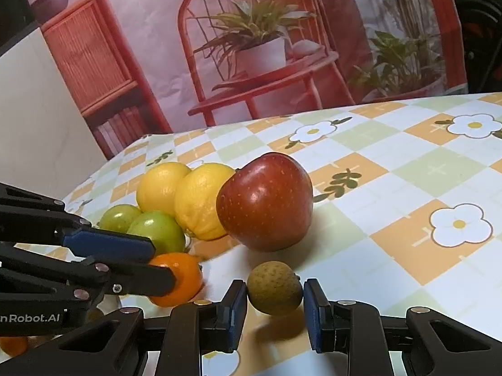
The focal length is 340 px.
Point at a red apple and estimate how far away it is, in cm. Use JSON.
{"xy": [264, 206], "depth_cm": 19.3}
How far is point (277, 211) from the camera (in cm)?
19.5
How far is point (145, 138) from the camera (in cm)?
67.5
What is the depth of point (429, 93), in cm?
103.0
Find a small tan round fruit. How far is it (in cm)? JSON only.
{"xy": [274, 285], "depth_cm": 14.6}
